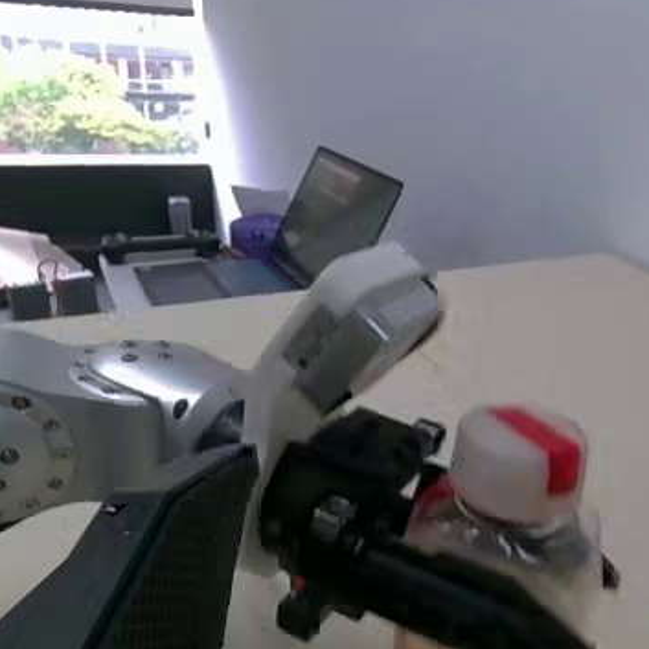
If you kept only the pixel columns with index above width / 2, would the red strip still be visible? Yes
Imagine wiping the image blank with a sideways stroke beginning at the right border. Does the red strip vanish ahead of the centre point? Yes
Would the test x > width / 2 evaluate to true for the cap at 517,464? Yes
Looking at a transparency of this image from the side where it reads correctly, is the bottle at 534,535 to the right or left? Right
